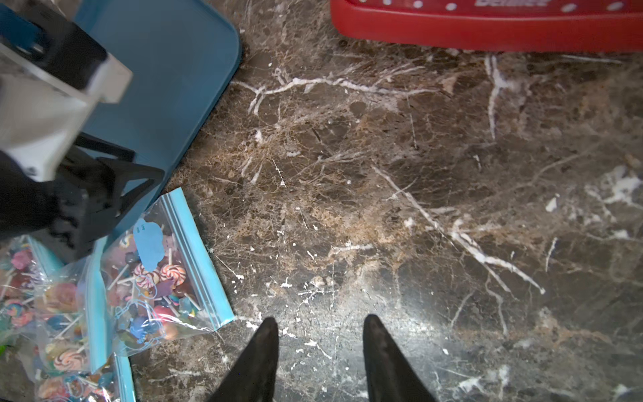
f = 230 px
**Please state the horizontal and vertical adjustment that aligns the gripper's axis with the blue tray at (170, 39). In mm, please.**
I'd say 192 mm left and 130 mm up.

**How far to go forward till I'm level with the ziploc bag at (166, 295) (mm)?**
Something like 121 mm.

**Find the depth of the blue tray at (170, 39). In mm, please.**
Looks like 285 mm.

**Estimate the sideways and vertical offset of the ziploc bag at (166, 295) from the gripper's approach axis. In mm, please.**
It's 178 mm left and 119 mm down in the gripper's frame.

